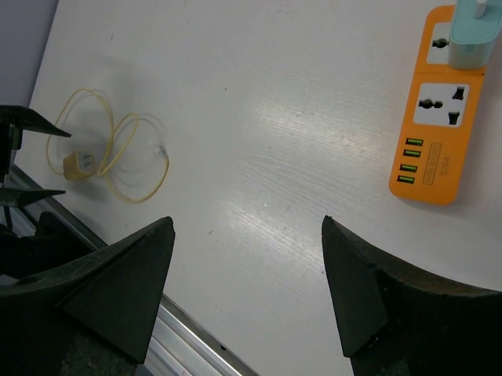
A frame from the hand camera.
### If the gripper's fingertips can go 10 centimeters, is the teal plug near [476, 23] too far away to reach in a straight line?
yes

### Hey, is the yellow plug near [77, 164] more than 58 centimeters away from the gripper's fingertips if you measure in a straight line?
no

